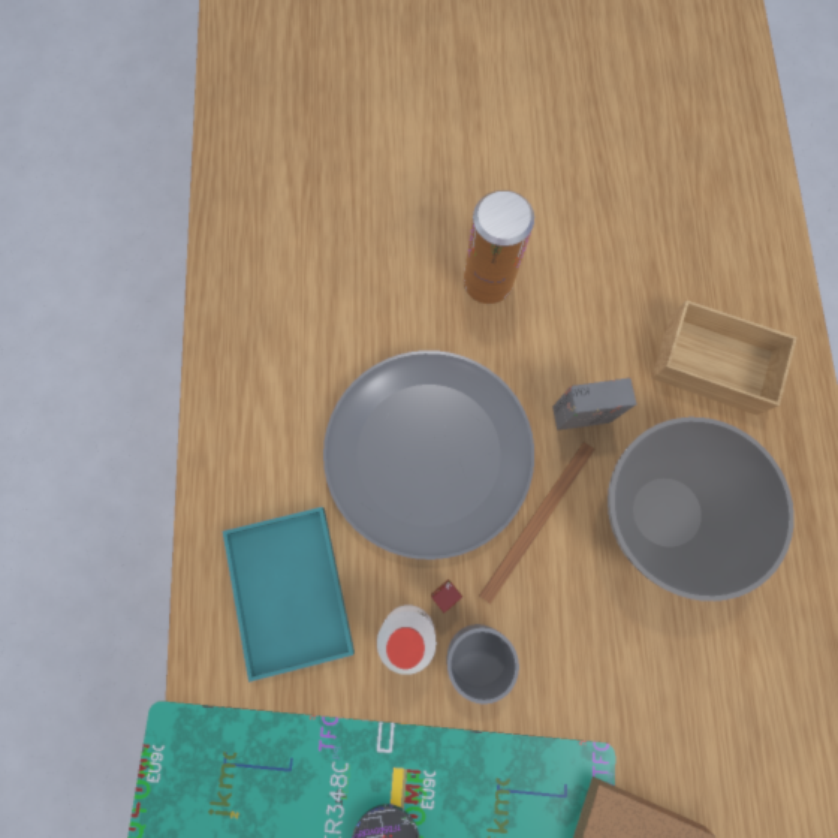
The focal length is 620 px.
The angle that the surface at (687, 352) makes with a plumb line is 90°.
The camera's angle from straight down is 13°.
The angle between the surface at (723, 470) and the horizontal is 57°.
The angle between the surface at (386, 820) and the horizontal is 0°.
